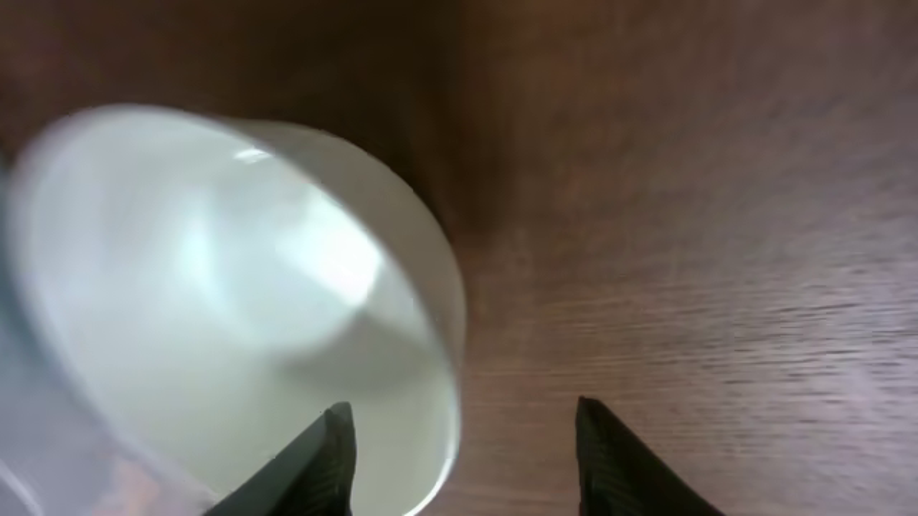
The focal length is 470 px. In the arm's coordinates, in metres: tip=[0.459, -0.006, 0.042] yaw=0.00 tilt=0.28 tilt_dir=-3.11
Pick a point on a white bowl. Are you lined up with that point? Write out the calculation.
White bowl: at (228, 287)
Going straight down, the gripper lands at: (500, 307)
Error right in the picture ≈ -0.092 m
Error up in the picture ≈ -0.005 m, ignoring height (the point only appears above the landing spot because of the viewpoint)
Picture right, in the arm's axes = (cos(yaw), sin(yaw)) = (cos(0.00), sin(0.00)) = (1.000, 0.000)
Picture up, in the arm's axes = (-sin(yaw), cos(yaw)) = (0.000, 1.000)
Move = error right · picture right + error up · picture up = -0.092 · (1.000, 0.000) + (-0.005) · (0.000, 1.000) = (-0.092, -0.005) m
New position = tip + move = (0.459, -0.006) + (-0.092, -0.005) = (0.367, -0.011) m
Length of the move = √((-0.092)² + (-0.005)²) = 0.092 m
Lined up (within 0.02 m)? 0.092 ≥ 0.02, so no
